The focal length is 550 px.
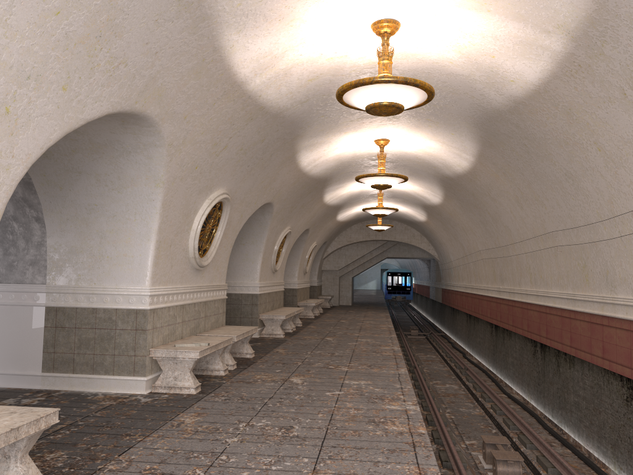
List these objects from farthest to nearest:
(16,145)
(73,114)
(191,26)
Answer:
(191,26)
(73,114)
(16,145)

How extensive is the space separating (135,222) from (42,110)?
8.81ft

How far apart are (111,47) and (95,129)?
1.63 metres

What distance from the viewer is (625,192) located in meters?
5.93

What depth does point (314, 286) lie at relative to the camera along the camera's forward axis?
956 inches

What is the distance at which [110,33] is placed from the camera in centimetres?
393

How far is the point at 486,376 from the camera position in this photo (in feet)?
45.2

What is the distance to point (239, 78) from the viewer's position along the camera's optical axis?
5.86m

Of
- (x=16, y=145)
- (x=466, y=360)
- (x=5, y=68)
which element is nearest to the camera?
(x=5, y=68)

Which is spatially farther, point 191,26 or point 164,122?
point 164,122

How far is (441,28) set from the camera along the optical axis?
221 inches

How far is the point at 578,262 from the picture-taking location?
7.86 meters

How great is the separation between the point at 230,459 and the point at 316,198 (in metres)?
10.4

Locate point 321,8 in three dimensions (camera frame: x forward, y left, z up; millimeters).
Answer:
(5196, -50, 2165)

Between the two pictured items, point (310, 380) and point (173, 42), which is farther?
point (310, 380)

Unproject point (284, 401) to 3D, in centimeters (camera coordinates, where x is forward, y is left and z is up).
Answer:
(610, 36, -183)

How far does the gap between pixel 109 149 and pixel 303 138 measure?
381cm

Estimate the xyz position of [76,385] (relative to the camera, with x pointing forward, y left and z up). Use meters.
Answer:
(6.45, 2.82, -1.74)

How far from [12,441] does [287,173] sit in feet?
25.3

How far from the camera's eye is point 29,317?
6.58 meters

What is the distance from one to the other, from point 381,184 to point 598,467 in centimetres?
560

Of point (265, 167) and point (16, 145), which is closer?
point (16, 145)

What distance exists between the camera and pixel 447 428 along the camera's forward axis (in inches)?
351
